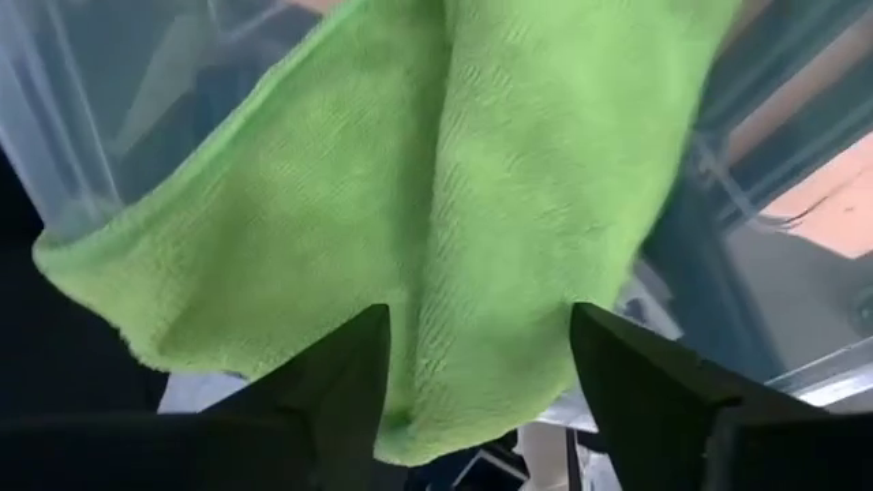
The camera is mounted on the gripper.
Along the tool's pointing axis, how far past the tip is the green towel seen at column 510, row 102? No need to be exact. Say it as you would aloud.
two centimetres
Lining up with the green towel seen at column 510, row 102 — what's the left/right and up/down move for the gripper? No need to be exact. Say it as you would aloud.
right one centimetre, up five centimetres
